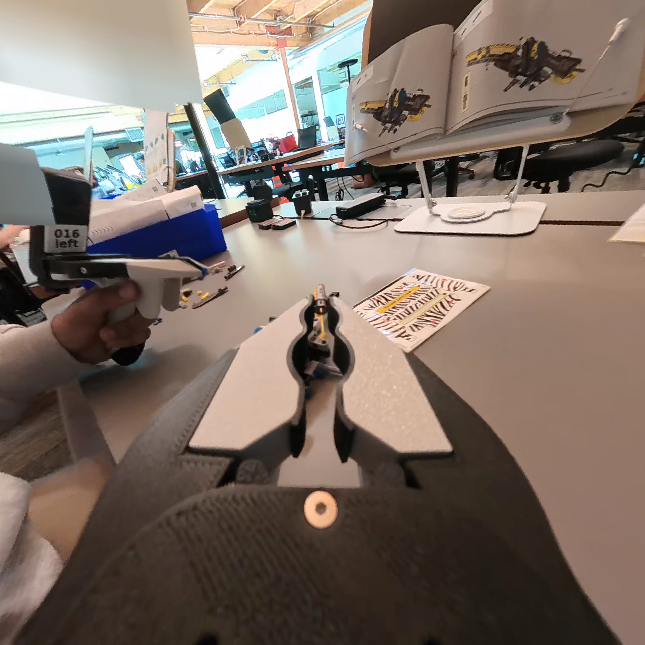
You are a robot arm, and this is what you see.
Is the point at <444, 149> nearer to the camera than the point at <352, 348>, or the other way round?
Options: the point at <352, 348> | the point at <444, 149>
the point at <352, 348>
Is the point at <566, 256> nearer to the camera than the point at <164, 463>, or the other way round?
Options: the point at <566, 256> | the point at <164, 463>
the point at <164, 463>
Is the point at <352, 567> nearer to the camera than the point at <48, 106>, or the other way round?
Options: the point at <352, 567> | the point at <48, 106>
the point at <352, 567>
